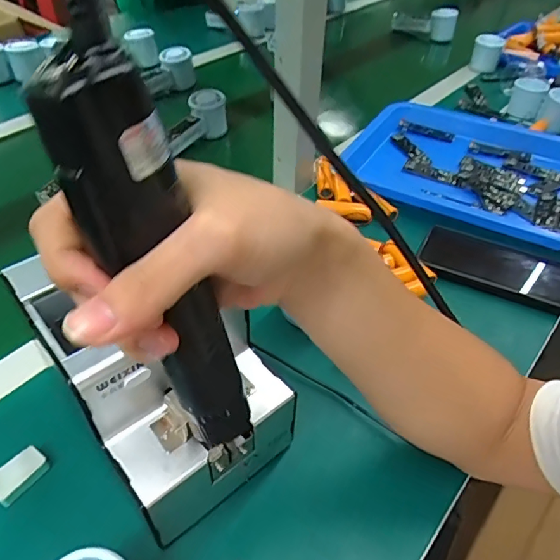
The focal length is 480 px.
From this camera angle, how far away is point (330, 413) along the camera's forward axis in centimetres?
42.8

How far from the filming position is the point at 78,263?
179mm

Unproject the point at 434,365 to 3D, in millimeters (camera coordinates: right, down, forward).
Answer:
(93, 51, 290)

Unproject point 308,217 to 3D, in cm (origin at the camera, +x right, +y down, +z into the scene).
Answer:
(1.3, -2.8, 21.8)

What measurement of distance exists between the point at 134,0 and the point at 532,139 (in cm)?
111.4

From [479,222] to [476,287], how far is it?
0.114 meters

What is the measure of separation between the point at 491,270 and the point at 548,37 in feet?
3.035

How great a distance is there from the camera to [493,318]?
0.532 metres

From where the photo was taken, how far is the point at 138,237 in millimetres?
179

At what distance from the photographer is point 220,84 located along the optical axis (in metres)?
1.273

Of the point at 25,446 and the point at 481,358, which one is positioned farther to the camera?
the point at 25,446

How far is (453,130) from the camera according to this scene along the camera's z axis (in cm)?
78.2

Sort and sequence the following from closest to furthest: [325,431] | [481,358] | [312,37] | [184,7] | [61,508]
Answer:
[481,358] → [61,508] → [325,431] → [312,37] → [184,7]

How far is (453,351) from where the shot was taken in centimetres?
30.4

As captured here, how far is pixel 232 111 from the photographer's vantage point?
1210 mm

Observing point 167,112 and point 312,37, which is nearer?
point 312,37

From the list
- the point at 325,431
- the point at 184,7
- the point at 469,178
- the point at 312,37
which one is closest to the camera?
the point at 325,431

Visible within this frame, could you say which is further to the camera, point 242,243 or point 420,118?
point 420,118

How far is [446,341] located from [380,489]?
6.12 inches

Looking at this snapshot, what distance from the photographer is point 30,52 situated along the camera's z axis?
2.940 feet

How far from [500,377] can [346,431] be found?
14.5cm

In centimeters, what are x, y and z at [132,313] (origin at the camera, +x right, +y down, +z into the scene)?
(-5.0, 1.2, 16.5)

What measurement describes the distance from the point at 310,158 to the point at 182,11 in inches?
31.82
